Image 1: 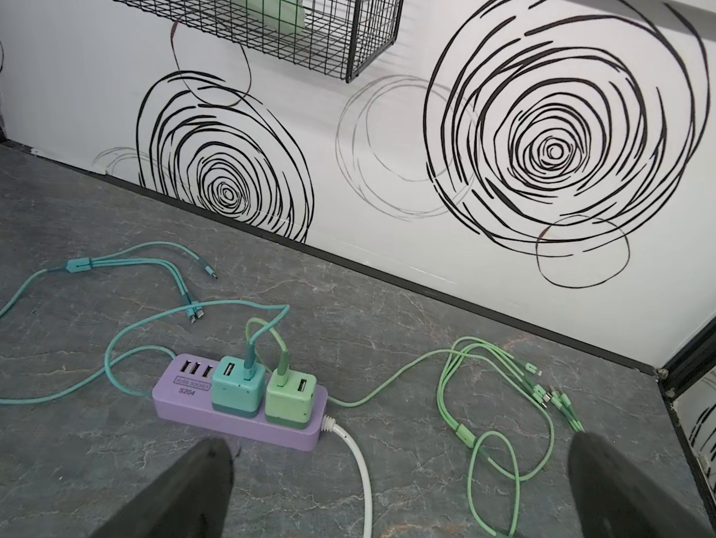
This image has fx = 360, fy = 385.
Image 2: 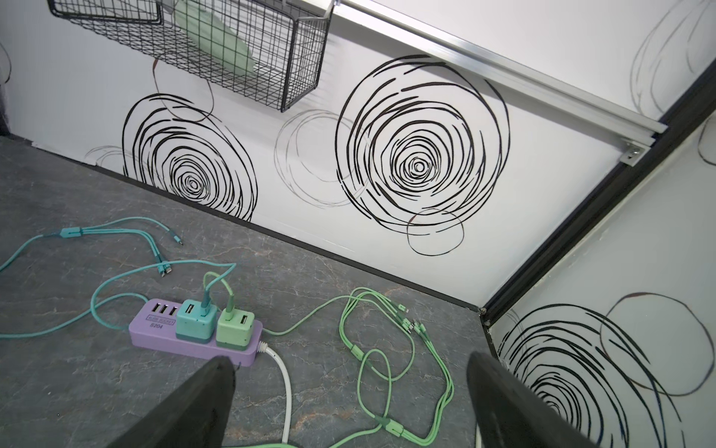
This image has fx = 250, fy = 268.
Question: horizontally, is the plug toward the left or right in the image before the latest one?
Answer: Left.

